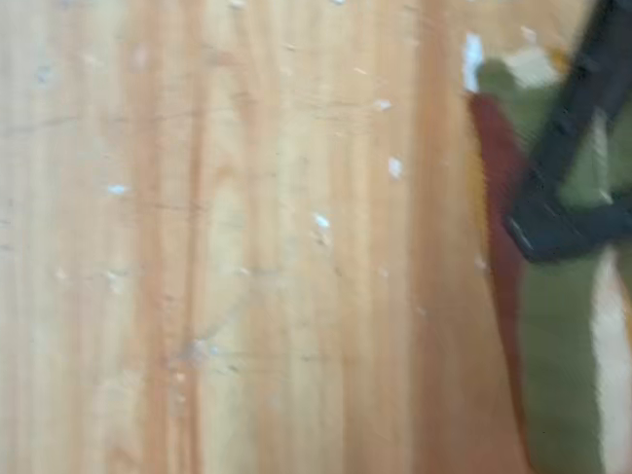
i need the depth for the point at x=453, y=272
[inches] Format: JSON
=> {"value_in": 6.9}
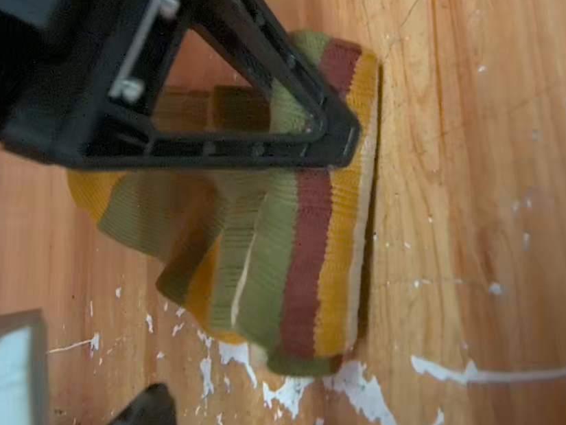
i need the depth for the point at x=455, y=373
[inches] Format: JSON
=> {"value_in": 5.4}
